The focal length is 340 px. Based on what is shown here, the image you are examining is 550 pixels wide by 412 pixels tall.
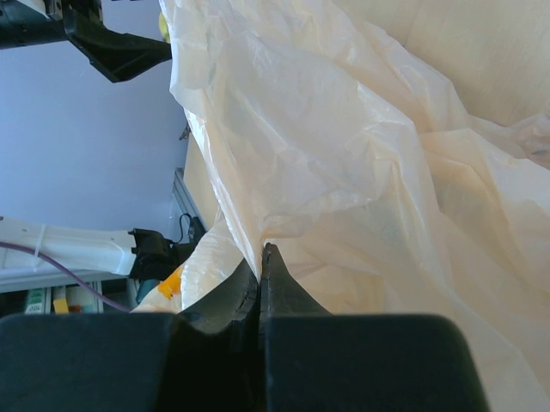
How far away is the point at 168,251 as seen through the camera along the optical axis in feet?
1.980

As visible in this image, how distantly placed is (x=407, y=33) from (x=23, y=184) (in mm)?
797

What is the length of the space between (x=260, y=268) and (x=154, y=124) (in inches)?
29.10

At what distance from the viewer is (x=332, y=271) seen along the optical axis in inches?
9.01

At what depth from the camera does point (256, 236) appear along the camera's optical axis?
130mm

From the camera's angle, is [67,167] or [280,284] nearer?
[280,284]

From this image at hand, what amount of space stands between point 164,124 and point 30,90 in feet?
0.834

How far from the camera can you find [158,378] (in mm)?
30

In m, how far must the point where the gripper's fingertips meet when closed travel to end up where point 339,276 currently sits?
0.098

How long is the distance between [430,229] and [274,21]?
17.4 centimetres

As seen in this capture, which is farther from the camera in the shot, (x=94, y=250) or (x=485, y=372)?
(x=94, y=250)

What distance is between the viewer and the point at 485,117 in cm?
21.2

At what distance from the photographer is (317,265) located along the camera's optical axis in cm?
22.5

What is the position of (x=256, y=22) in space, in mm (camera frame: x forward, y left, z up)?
(225, 13, 124)

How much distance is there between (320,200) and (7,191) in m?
0.785

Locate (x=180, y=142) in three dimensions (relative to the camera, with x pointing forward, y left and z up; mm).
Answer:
(818, 231, 161)

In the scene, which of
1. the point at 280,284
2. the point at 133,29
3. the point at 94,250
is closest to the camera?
the point at 280,284

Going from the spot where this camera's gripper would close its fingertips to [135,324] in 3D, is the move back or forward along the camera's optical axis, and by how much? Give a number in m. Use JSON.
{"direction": "back", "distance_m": 0.116}

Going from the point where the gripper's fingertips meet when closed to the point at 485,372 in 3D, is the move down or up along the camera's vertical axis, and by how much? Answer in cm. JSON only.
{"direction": "down", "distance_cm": 8.1}

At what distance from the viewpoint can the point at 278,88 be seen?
0.699ft

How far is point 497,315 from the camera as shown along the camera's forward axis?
0.679 feet

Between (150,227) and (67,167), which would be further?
(150,227)

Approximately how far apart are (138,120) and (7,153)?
0.261 meters

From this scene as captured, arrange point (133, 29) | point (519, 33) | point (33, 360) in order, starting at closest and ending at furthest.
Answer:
point (33, 360) → point (519, 33) → point (133, 29)

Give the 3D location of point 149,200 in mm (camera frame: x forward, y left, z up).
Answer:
(874, 329, 21)

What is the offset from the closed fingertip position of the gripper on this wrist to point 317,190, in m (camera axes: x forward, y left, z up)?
(0.061, -0.030, 0.030)

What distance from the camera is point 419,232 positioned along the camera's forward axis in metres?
0.217
